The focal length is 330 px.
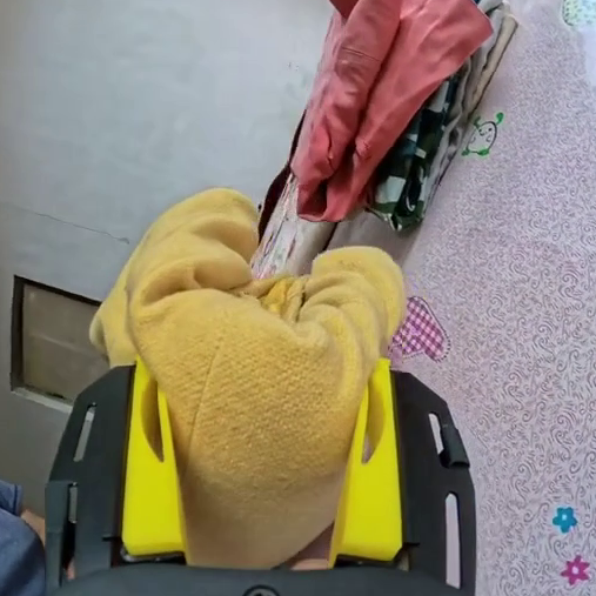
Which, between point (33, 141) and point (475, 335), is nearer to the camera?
point (475, 335)

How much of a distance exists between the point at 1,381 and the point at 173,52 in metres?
3.190

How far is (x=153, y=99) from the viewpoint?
1.904 metres

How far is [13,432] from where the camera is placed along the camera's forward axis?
2386mm

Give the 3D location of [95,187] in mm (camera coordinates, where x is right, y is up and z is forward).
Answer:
(-1396, 832, 2006)

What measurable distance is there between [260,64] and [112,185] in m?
1.312

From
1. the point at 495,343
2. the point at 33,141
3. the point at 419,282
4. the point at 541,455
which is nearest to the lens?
the point at 541,455

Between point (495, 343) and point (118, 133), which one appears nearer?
point (495, 343)

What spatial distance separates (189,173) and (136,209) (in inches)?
17.73

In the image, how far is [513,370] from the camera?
11.7cm

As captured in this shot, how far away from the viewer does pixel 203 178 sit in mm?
2115

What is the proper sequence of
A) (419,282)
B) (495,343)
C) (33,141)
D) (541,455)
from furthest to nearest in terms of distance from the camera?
(33,141) > (419,282) > (495,343) > (541,455)

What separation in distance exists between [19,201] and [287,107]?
2102 millimetres

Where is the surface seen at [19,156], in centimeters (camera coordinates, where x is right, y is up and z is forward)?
(-203.0, 116.5, 181.5)

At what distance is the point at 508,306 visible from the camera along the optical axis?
5.32 inches

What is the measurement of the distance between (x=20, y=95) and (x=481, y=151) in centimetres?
300.9

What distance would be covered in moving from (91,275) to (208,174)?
1155mm

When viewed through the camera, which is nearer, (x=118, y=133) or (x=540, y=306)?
(x=540, y=306)

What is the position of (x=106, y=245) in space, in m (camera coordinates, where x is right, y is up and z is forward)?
(-1.372, 0.423, 2.131)

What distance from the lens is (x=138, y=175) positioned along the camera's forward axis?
6.688 ft

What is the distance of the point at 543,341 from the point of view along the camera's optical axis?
0.109 m

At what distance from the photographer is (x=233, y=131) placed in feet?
6.749

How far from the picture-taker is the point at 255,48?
1.915 metres
